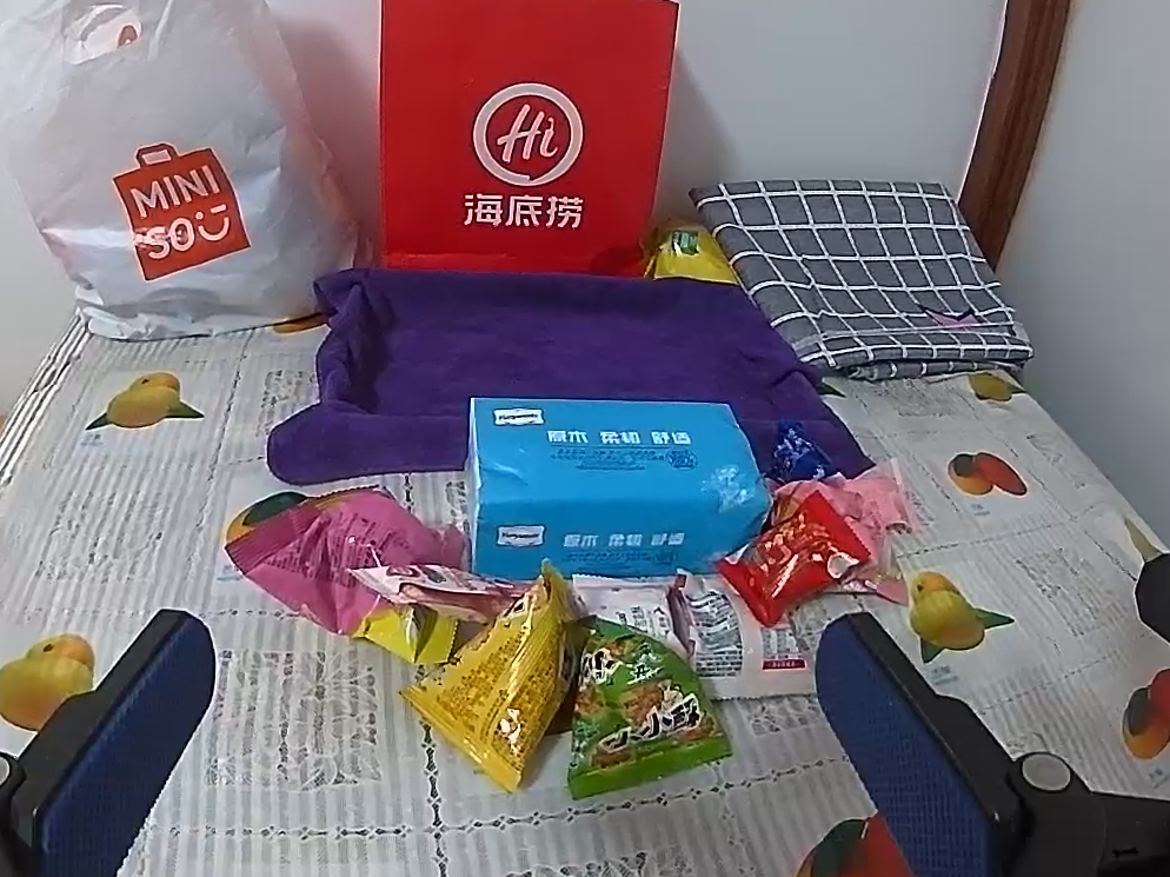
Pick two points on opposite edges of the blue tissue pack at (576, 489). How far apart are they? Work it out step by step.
True size ≈ 15.5 cm
Edges: (469, 489), (766, 489)
Apparent size = 766 − 469 = 297 px
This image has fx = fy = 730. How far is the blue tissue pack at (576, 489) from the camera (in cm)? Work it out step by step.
Distance = focal length × true size ÷ apparent size = 730 × 15.5 ÷ 297 = 38.1 cm
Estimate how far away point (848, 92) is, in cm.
65.5
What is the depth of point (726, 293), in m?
0.605
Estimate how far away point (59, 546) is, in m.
0.358
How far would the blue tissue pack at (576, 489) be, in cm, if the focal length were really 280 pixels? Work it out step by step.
Distance = focal length × true size ÷ apparent size = 280 × 15.5 ÷ 297 = 14.6 cm
